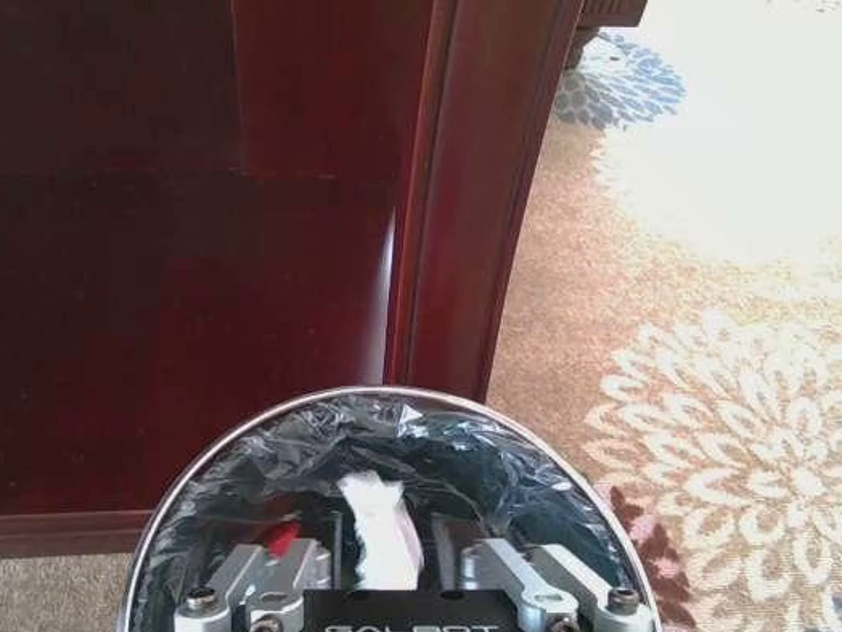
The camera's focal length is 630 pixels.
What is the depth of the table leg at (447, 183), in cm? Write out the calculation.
Real size ≈ 7.0 cm
Opposite edges: (405, 175), (526, 200)
Size in the image = √((526 − 405)² + (200 − 175)²) = 124 px
Distance = focal length × real size / size in the image = 630 × 7.0 / 124 = 35.6 cm
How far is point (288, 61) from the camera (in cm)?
66.2
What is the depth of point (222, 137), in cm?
71.8
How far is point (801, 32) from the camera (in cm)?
135.1
